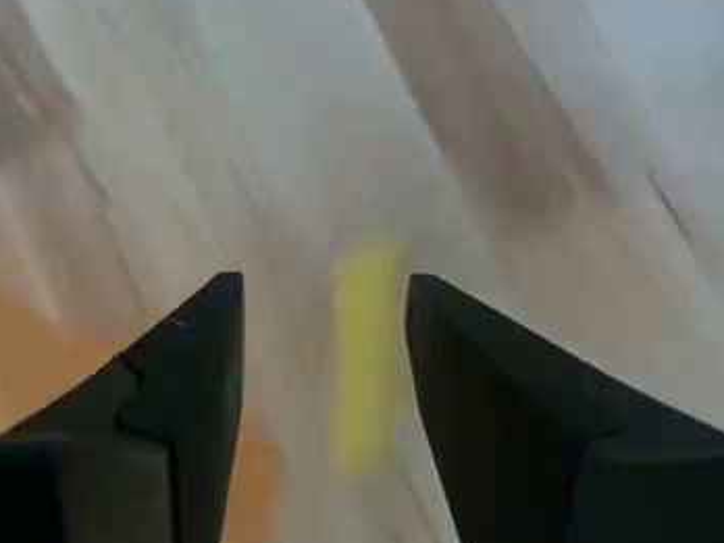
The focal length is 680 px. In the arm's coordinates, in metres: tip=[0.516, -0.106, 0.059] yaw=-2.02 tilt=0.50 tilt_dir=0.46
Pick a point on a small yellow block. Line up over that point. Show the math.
Small yellow block: pixel (365, 352)
Going straight down, the gripper lands at: (405, 248)
Gap right in the picture ≈ -0.010 m
Gap up in the picture ≈ -0.027 m
Picture right, in the arm's axes = (cos(yaw), sin(yaw)) = (cos(-2.02), sin(-2.02)) = (-0.434, -0.901)
Picture up, in the arm's axes = (-sin(yaw), cos(yaw)) = (0.901, -0.434)
Move = gap right × picture right + gap up × picture up = -0.010 × (-0.434, -0.901) + (-0.027) × (0.901, -0.434) = (-0.020, 0.021) m
Target = tip + move = (0.516, -0.106) + (-0.020, 0.021) = (0.496, -0.085) m
Distance to move = √((-0.020)² + 0.021²) = 0.029 m
Lined up before the move (within 0.02 m)? 0.029 ≥ 0.02, so no
